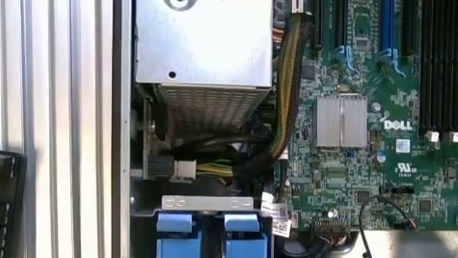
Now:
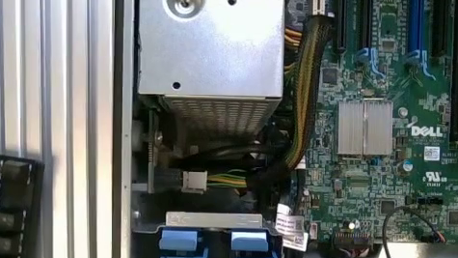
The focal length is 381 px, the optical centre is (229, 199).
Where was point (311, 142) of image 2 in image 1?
[292, 135]
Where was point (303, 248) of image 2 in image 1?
[286, 235]
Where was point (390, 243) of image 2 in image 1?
[366, 231]
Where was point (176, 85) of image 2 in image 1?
[172, 74]
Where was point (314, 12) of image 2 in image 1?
[293, 10]
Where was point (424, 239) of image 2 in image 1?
[397, 226]
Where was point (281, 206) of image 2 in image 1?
[265, 194]
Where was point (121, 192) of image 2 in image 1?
[120, 176]
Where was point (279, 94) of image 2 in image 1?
[268, 84]
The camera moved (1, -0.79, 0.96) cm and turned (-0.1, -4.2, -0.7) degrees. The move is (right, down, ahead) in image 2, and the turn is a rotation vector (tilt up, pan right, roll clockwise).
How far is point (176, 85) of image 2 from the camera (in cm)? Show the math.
Same point in image 1: (172, 74)
Lens distortion: small
Without the rotation = (172, 74) rotated by (0.1, 4.2, 0.7) degrees = (202, 74)
Shift in x = 202 − 176 = 26 px
Pixels from centre = 202 − 229 = -27 px
Depth = (focal length × move right − pixels from centre × move ahead) / shift = (381 × 1 − (-27) × 0.96) / 26 = (381 − (-25.92)) / 26 = 406.92 / 26 = 15.7 cm
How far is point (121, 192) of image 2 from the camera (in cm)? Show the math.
Same point in image 1: (120, 176)
Lens distortion: small
Without the rotation = (120, 176) rotated by (0.1, 4.2, 0.7) degrees = (150, 175)
Shift in x = 150 − 121 = 29 px
Pixels from centre = 150 − 229 = -79 px
Depth = (focal length × move right − pixels from centre × move ahead) / shift = (381 × 1 − (-79) × 0.96) / 29 = (381 − (-75.84)) / 29 = 456.84 / 29 = 15.8 cm
